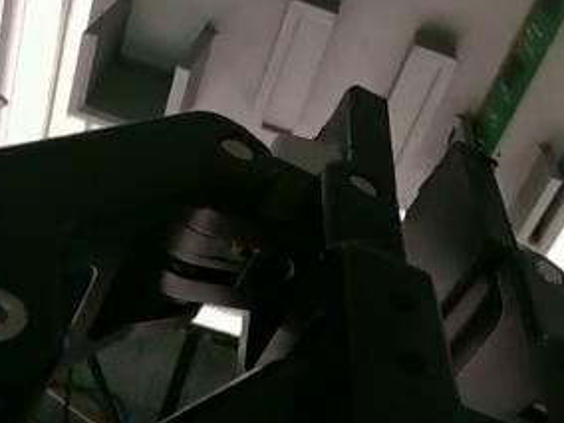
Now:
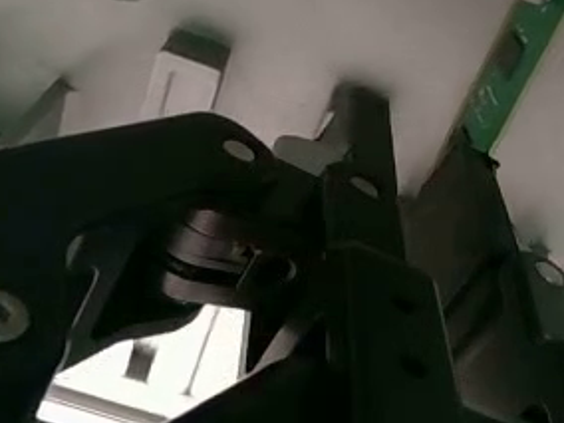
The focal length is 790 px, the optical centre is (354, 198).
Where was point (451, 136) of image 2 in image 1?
[504, 65]
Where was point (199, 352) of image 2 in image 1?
hidden
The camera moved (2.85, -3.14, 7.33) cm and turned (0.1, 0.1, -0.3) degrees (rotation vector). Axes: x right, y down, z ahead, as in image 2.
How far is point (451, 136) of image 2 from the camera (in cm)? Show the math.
Same point in image 1: (504, 65)
Lens distortion: small
Without the rotation = (504, 65) rotated by (-0.1, -0.1, 0.3) degrees = (503, 67)
Parallax in y = 67 - 136 = -69 px
Pixels from centre = 67 - 198 = -131 px
Depth = (focal length * move down - pixels from centre * move ahead) / parallax = (790 * (-3.14) - (-131) * 7.33) / (-69) = (-2480.6 - (-960.23)) / (-69) = -1520.37 / (-69) = 22.0 cm
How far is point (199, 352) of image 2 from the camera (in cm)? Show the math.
Same point in image 1: hidden, so can't triangulate
Depth by eye ≈ 28.7 cm
